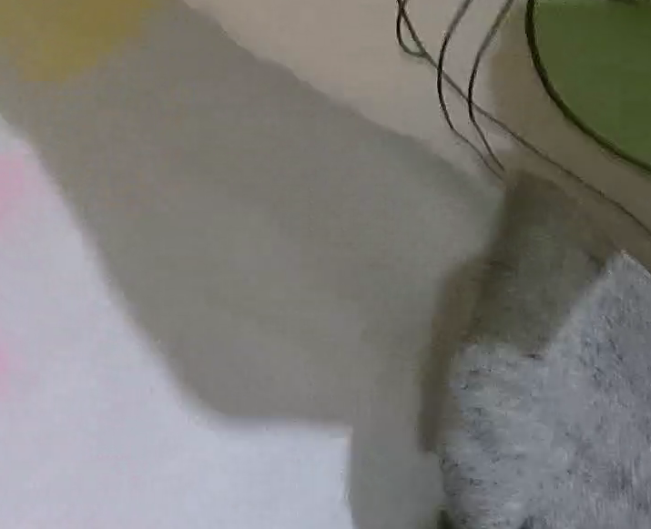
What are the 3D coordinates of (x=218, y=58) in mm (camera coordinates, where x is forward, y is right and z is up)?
(309, -53, 97)

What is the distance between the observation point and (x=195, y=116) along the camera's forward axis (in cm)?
28.8

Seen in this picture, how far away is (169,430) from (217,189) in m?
0.094

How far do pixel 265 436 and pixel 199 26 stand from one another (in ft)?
0.709

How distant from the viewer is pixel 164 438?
21.7cm

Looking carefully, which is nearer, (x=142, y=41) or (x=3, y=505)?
(x=3, y=505)

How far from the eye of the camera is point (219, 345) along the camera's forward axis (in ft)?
0.749

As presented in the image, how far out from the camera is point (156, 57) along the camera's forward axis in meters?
0.319

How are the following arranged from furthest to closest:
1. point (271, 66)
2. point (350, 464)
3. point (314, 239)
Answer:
point (271, 66), point (314, 239), point (350, 464)

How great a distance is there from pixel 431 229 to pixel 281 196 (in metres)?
0.058

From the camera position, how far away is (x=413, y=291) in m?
0.221

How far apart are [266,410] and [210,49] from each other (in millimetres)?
184

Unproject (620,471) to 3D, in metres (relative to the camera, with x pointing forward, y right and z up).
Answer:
(0.159, 0.076, -0.053)

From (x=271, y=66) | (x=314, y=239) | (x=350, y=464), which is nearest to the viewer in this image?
(x=350, y=464)

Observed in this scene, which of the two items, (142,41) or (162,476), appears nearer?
(162,476)

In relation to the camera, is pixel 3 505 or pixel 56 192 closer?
pixel 3 505

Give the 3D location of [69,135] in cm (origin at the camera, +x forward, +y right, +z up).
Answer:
(30.6, -12.3, 6.4)

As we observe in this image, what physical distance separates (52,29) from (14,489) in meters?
0.260

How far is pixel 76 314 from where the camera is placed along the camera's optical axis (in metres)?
0.252

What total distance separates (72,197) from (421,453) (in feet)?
0.617

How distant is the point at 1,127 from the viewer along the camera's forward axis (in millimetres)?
328

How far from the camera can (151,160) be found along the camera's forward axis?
28.0cm

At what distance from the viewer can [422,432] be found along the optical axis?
0.196 m
